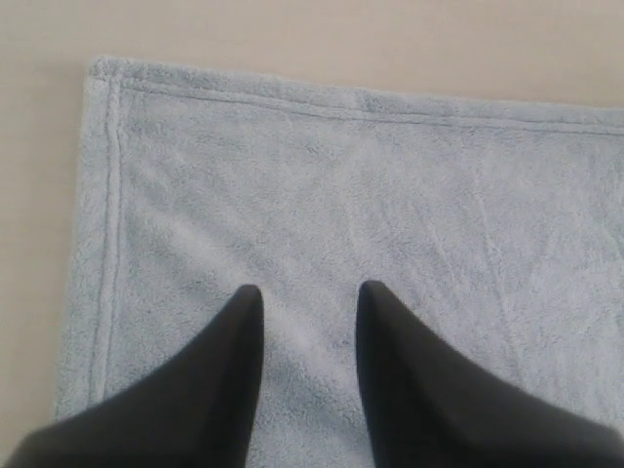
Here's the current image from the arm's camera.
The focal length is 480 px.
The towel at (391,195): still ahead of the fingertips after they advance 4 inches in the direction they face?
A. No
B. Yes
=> B
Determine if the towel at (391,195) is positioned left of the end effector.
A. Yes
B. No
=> B
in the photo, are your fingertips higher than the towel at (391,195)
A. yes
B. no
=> B
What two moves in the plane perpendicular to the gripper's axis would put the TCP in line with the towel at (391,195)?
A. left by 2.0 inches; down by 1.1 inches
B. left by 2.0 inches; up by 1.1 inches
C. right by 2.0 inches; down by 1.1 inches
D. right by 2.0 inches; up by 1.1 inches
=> C
